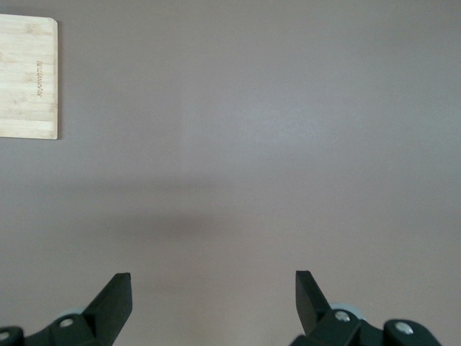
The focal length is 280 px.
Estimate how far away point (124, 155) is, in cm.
59.2
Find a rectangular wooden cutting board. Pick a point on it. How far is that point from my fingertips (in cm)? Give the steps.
Where the fingertips would meet: at (213, 275), depth ~ 16.4 cm
Rectangular wooden cutting board: at (27, 37), depth ~ 55.3 cm
Ahead = object depth - fingertip depth = 55.3 - 16.4 = 38.9 cm
Right of the fingertips ~ -39.8 cm
Down from the fingertips ~ -33.2 cm
Distance = sqrt(ahead**2 + right**2 + down**2) = sqrt(38.9**2 + (-39.8)**2 + (-33.2)**2) = 64.8 cm
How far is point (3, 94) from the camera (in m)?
0.563
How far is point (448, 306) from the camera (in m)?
0.635
